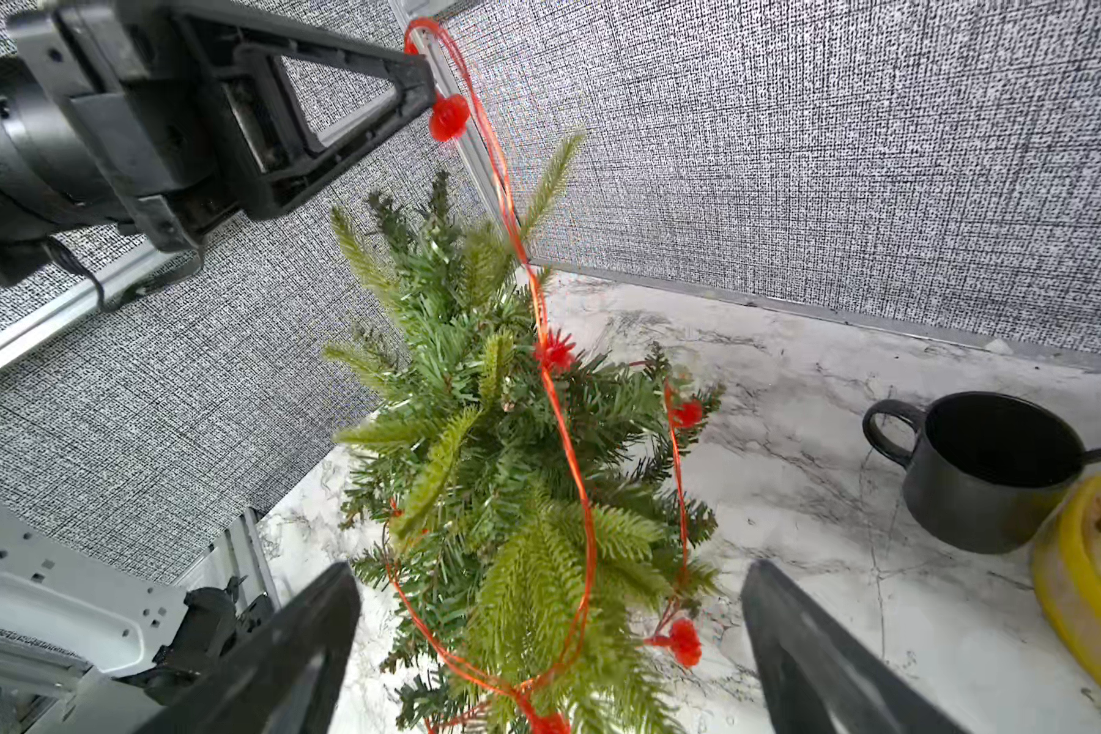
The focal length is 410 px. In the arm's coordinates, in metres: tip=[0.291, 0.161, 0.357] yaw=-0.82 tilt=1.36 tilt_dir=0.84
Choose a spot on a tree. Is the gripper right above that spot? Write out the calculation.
Tree: pixel (498, 457)
Spot straight below the gripper: (632, 690)
Offset right in the picture ≈ -0.051 m
Offset up in the picture ≈ 0.090 m
Picture right, in the arm's axes = (cos(yaw), sin(yaw)) = (cos(-0.82), sin(-0.82)) = (0.682, -0.731)
Picture up, in the arm's axes = (-sin(yaw), cos(yaw)) = (0.731, 0.682)
Move = offset right · picture right + offset up · picture up = -0.051 · (0.682, -0.731) + 0.090 · (0.731, 0.682) = (0.031, 0.099) m
Target = tip + move = (0.291, 0.161) + (0.031, 0.099) = (0.322, 0.260) m
Length of the move = √(0.031² + 0.099²) = 0.104 m
Lined up (within 0.02 m)? 0.104 ≥ 0.02, so no
